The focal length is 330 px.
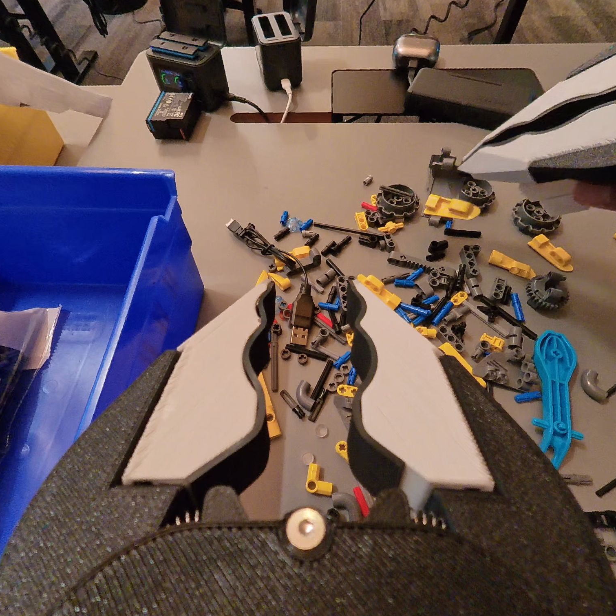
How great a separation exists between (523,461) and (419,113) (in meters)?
0.420

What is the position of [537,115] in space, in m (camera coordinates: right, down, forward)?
(0.132, -0.110, 0.192)

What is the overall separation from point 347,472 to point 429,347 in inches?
5.44

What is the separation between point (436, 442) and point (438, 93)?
417mm

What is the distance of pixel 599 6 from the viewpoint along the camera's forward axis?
2.142 m

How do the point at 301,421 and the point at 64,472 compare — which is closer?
the point at 64,472

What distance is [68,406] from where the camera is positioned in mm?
226

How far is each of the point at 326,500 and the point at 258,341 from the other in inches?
5.64

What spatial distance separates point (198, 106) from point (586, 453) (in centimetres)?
48.3

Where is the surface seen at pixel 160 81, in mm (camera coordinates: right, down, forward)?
(-170, -259, 393)

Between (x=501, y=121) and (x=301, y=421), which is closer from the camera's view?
(x=301, y=421)

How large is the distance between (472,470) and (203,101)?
45.2 centimetres

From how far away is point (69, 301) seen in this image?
0.269 m

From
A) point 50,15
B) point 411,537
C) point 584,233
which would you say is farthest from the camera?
point 50,15

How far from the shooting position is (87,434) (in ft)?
0.231

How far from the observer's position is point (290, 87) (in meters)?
0.424

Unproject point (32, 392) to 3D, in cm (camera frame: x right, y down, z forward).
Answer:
(-19.4, 6.0, 23.1)

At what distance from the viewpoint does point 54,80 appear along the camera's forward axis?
0.355 metres

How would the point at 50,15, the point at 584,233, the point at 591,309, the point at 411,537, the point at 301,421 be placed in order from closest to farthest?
the point at 411,537, the point at 301,421, the point at 591,309, the point at 584,233, the point at 50,15

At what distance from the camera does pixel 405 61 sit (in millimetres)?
427

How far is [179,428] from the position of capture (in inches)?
2.83

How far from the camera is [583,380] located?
0.221 m

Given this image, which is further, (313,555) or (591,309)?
(591,309)
